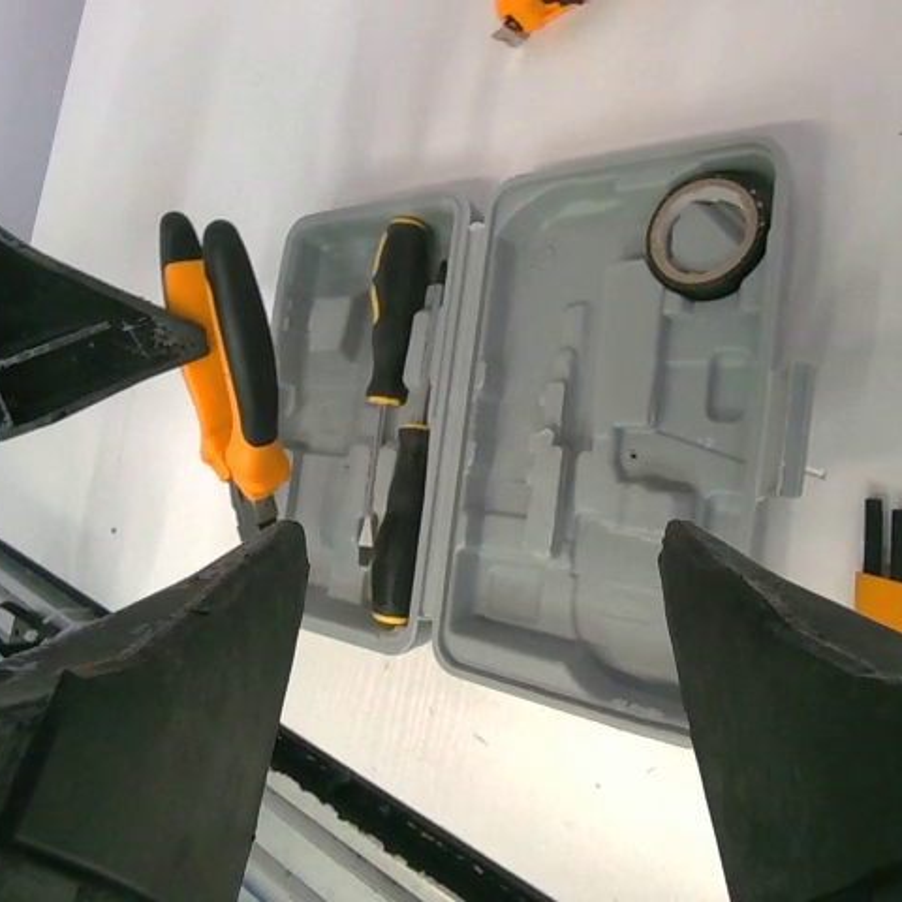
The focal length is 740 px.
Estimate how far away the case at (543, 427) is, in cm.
28.6
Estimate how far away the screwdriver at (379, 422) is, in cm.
33.5
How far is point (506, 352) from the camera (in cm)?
31.1
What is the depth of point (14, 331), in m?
0.240
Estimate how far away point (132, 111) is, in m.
0.544
